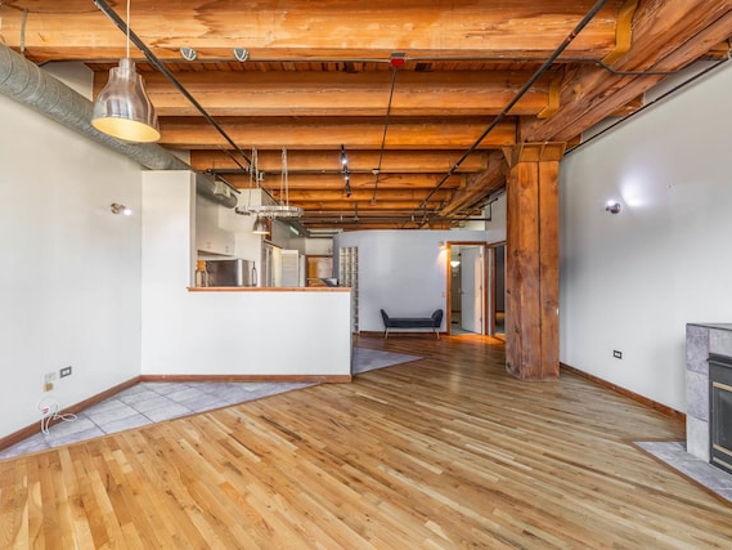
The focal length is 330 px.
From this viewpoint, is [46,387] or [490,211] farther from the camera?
[490,211]

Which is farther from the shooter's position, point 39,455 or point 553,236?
point 553,236

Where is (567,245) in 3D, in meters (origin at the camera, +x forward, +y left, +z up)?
(4.90, -3.06, 0.45)

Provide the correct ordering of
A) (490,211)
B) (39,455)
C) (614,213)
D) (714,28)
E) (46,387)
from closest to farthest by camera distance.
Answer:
(714,28), (39,455), (46,387), (614,213), (490,211)

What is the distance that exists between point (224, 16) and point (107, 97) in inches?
46.5

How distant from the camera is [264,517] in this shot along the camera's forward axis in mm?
1956

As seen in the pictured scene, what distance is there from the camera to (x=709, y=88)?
2837 mm

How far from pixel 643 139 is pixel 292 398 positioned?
4.87 metres

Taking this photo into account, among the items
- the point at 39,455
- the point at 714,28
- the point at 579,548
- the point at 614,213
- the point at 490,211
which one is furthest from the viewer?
the point at 490,211

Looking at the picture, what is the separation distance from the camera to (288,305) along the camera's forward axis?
459 centimetres

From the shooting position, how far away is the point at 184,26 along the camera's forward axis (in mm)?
2445

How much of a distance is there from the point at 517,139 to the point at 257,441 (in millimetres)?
4483

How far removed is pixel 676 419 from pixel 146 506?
447 centimetres

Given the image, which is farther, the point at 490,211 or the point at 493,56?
the point at 490,211

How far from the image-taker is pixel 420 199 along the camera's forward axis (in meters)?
7.58

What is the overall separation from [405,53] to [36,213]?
11.4ft

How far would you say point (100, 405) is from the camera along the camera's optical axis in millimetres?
3732

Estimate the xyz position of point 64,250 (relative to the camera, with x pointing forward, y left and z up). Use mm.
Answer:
(3387, 2951, 241)

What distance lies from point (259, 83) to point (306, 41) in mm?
1128

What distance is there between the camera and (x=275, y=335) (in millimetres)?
4594

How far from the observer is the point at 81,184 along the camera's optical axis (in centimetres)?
358

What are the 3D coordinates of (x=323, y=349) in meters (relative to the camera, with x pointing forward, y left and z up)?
(4.54, 0.57, -1.01)

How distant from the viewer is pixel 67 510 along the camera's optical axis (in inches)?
80.4
